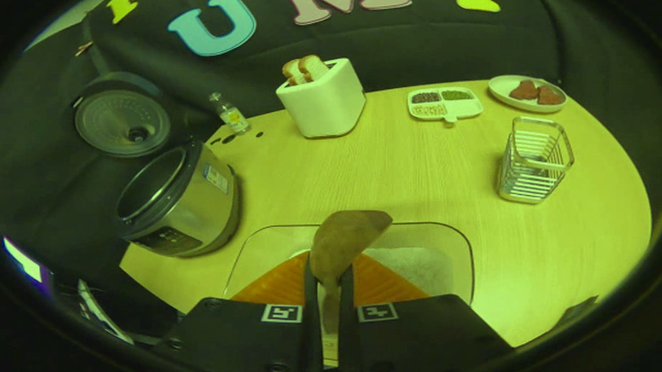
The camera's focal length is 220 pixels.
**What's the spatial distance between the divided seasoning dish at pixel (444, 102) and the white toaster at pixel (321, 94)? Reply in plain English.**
The straight-line distance between the divided seasoning dish at pixel (444, 102) and the white toaster at pixel (321, 94) is 282 mm.

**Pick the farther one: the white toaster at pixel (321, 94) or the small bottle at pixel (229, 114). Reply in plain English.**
Out of the white toaster at pixel (321, 94) and the small bottle at pixel (229, 114), the one further from the camera is the small bottle.

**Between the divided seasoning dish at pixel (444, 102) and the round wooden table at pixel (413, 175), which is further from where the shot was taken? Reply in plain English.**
Of the pair the round wooden table at pixel (413, 175) and the divided seasoning dish at pixel (444, 102), the one farther out is the divided seasoning dish.

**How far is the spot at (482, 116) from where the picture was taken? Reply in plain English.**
From the viewpoint of this photo, the spot at (482, 116) is 362 mm away.

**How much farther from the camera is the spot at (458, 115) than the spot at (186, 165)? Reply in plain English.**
Compared with the spot at (186, 165), the spot at (458, 115) is farther from the lens by 94 mm.

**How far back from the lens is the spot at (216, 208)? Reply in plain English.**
The camera sees the spot at (216, 208) at a depth of 312 mm.

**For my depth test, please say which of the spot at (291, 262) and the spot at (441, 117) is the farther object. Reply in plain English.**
Of the spot at (291, 262) and the spot at (441, 117), the one with the larger depth is the spot at (441, 117).

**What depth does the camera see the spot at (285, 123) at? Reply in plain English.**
The spot at (285, 123) has a depth from the camera of 615 mm.

